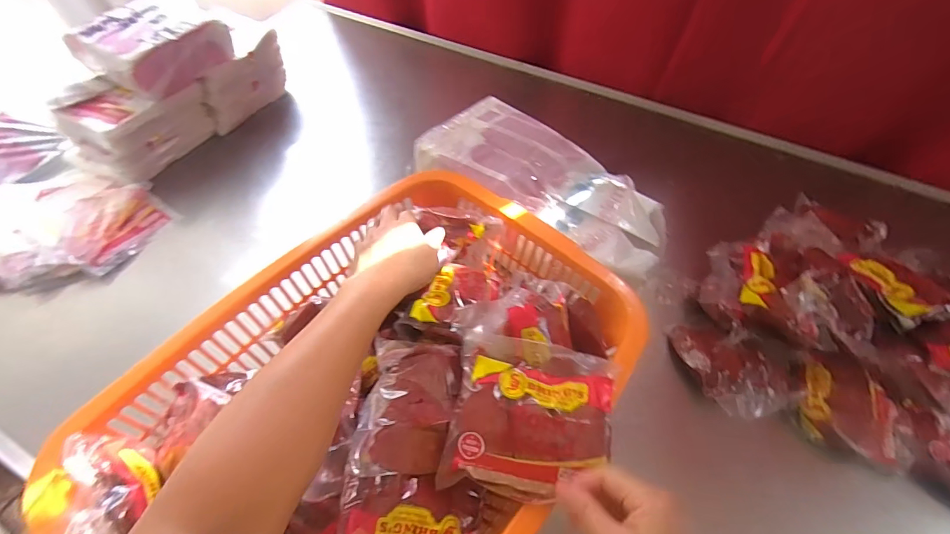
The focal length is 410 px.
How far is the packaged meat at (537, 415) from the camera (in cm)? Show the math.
Edge pixels: (450, 422), (610, 451)
Physical span ≈ 14.2 cm
Span in the image = √((610 − 450)² + (451 − 422)²) = 163 px
Distance = focal length × physical span / span in the image = 410 × 14.2 / 163 = 35.7 cm
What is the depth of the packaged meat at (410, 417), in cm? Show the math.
Edge pixels: (422, 343), (389, 473)
Physical span ≈ 12.4 cm
Span in the image = √((422 − 389)² + (473 − 343)²) = 134 px
Distance = focal length × physical span / span in the image = 410 × 12.4 / 134 = 37.9 cm
